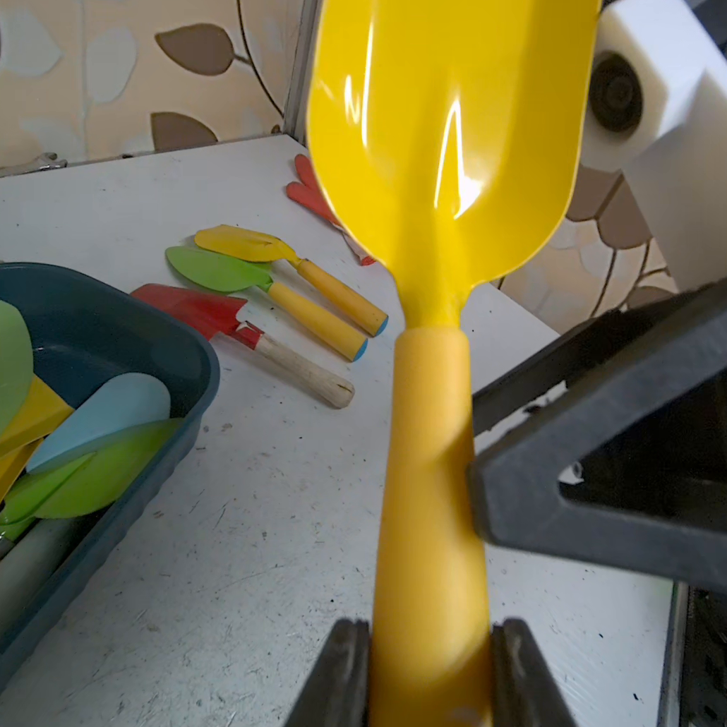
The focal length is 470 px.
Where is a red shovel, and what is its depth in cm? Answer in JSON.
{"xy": [204, 311], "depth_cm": 40.0}
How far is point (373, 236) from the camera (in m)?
0.117
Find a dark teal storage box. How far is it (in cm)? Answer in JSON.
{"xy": [96, 332], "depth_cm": 33.8}
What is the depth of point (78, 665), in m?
0.242
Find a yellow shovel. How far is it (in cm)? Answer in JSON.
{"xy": [454, 49], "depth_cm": 11.9}
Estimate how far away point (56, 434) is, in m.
0.291
